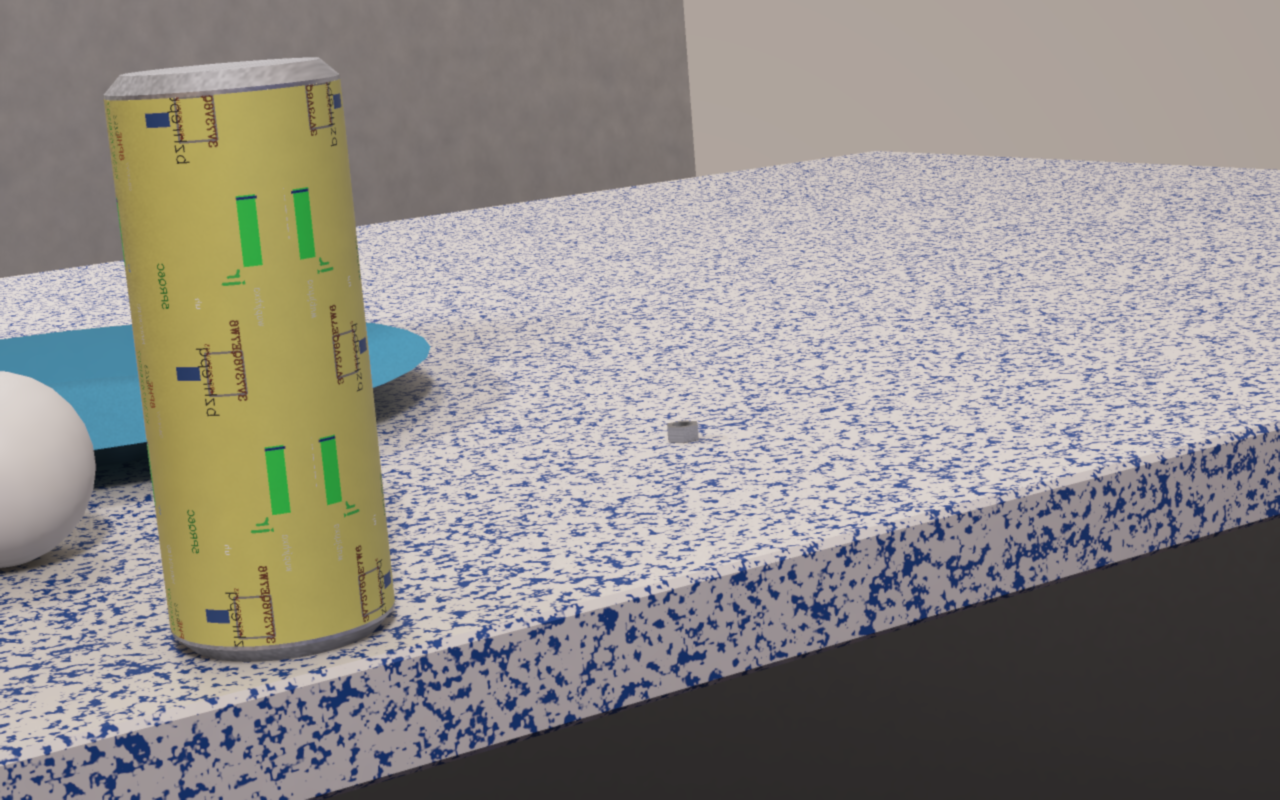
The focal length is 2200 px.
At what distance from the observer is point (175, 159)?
1.564 ft

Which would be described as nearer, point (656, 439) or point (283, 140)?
point (283, 140)

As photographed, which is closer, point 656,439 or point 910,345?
point 656,439

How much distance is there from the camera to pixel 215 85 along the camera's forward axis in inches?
18.65

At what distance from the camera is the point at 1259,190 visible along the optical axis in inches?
47.10

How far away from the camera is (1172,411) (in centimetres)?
68.2

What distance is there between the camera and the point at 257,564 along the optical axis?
0.494m

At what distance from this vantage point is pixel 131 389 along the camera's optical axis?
84.2 centimetres

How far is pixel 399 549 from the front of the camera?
59.1 centimetres

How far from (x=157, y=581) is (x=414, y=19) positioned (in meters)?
4.606

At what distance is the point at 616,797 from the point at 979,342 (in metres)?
2.197

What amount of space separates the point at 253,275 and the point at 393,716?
0.347ft

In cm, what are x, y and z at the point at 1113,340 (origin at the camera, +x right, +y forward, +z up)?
(17.3, 80.4, 2.2)

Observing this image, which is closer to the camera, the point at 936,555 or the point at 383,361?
the point at 936,555

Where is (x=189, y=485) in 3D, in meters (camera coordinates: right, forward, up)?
(-0.101, 0.494, -0.019)

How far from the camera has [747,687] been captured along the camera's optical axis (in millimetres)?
3337

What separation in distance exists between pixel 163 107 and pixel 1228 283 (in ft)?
1.817
